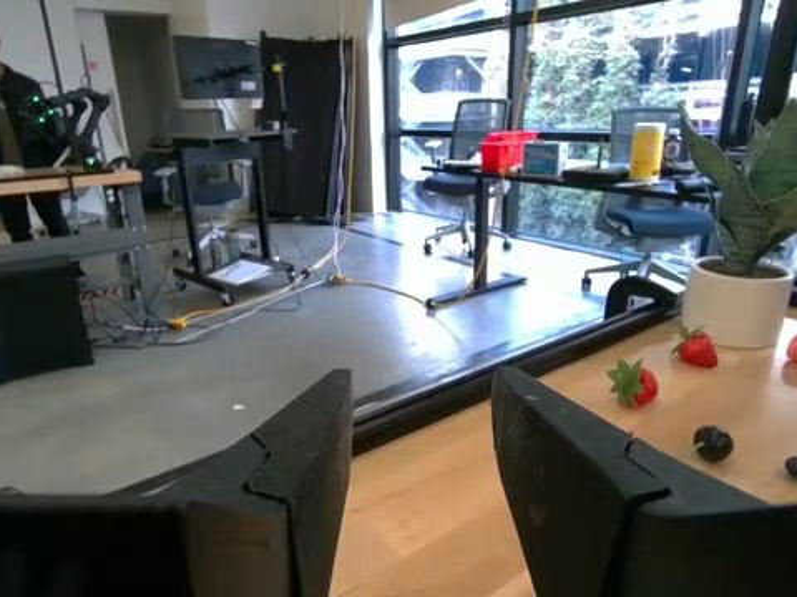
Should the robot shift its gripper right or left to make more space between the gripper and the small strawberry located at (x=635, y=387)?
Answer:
left
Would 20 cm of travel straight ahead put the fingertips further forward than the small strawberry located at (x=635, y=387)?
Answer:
no
